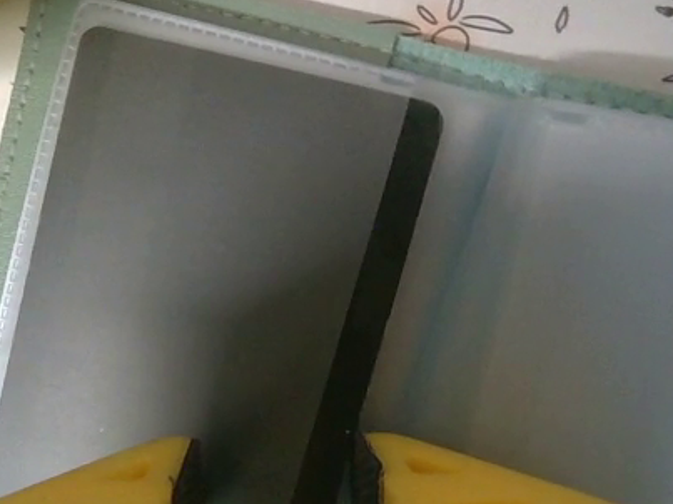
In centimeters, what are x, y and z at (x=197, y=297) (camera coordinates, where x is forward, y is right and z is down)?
(10.0, -2.2, 0.7)

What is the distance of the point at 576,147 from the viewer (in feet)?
0.29

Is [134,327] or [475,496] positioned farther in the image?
[134,327]

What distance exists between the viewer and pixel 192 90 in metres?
0.10

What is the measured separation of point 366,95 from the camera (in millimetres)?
94

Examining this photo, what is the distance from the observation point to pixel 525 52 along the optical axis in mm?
92

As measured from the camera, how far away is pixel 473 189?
0.304ft

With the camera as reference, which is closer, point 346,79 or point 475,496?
point 475,496

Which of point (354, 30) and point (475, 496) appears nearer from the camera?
point (475, 496)

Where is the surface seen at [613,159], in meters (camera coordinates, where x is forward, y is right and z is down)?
(0.087, 0.035, -0.012)

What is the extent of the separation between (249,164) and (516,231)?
39 millimetres

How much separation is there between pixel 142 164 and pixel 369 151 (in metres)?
0.04

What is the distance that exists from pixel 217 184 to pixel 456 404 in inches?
1.86

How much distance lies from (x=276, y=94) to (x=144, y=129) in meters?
0.02

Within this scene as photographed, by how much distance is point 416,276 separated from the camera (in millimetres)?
95

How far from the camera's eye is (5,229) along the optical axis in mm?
109

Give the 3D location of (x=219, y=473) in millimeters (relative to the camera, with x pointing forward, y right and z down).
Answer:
(102, -18, 34)

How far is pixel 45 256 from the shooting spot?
106mm

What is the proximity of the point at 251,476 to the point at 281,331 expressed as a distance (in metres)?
0.02

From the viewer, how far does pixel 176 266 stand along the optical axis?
0.10 m
